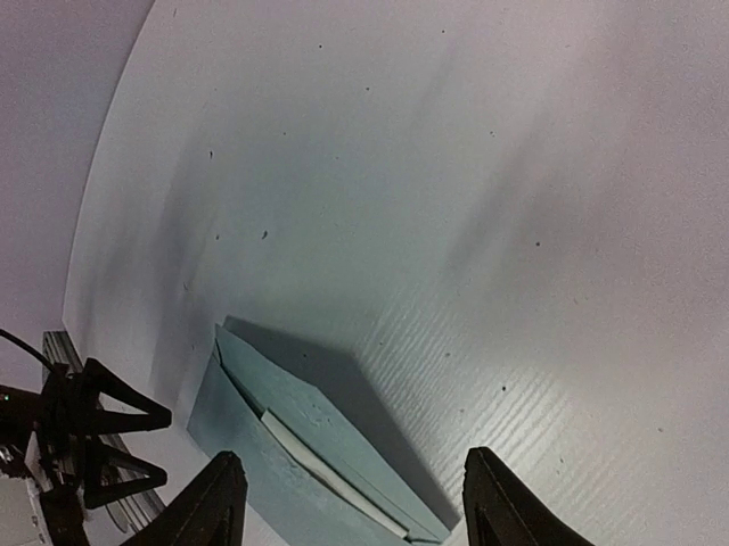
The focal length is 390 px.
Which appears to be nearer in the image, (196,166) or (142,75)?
(196,166)

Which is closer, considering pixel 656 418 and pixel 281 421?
pixel 656 418

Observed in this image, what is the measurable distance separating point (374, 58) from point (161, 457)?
429 millimetres

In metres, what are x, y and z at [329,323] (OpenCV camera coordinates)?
(-0.016, 0.030, 0.238)

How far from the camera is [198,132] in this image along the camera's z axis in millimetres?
315

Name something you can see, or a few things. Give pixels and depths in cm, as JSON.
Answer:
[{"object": "envelope", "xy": [286, 456], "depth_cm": 25.7}]

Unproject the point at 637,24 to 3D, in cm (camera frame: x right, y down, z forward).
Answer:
(14.4, -12.8, 13.6)

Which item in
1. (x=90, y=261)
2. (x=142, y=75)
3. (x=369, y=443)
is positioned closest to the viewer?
(x=369, y=443)

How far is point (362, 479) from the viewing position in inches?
8.81

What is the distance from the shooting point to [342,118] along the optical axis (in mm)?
232

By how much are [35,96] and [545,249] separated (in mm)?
578

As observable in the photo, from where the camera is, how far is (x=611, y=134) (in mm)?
151

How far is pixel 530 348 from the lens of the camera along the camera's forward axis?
0.175 meters

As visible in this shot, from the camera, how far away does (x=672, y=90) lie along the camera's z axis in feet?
0.430

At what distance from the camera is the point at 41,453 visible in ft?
0.661

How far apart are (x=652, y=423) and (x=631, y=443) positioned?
1.4 centimetres

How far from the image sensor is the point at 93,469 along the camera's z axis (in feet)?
0.791

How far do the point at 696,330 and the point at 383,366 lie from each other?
0.547ft
